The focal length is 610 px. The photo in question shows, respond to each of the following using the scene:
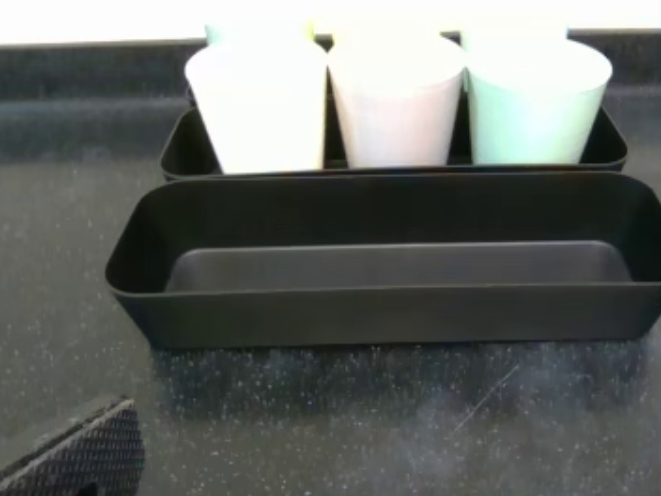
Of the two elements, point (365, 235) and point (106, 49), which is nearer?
point (365, 235)

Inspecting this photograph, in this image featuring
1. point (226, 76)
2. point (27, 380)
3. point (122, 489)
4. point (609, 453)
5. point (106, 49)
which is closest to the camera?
point (122, 489)

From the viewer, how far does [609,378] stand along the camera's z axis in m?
0.266

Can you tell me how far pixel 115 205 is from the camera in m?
0.410

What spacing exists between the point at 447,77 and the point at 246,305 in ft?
0.542

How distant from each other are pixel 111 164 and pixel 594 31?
0.388 meters

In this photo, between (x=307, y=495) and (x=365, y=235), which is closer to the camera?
(x=307, y=495)

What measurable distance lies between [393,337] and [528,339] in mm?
66

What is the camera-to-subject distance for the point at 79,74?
1.766 feet

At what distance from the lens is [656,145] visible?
1.377 feet

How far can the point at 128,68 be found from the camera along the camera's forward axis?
0.532 m

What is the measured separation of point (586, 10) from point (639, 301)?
33.7 centimetres

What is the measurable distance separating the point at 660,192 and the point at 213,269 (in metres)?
0.284

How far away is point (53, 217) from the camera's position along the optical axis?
0.403 m

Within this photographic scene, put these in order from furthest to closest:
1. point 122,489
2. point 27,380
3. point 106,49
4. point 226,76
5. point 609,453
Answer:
1. point 106,49
2. point 226,76
3. point 27,380
4. point 609,453
5. point 122,489

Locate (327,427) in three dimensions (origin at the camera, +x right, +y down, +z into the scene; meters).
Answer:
(0.000, 0.077, 0.261)

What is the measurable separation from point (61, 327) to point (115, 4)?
32.1 centimetres

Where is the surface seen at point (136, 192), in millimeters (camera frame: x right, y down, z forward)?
(-127, -37, 423)

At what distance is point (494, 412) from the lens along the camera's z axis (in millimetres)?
258

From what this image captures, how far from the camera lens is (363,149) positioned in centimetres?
35.4

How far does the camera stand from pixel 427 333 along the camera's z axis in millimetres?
289

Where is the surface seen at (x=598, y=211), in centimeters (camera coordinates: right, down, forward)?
(14.9, -2.0, 32.4)

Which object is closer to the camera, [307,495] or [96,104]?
[307,495]
